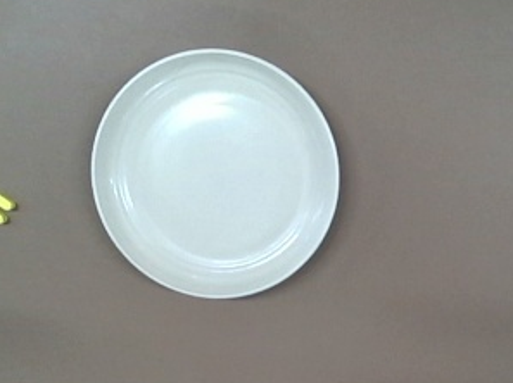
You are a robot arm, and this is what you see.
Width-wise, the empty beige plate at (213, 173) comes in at 20 cm.
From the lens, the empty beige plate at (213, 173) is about 55 cm away.
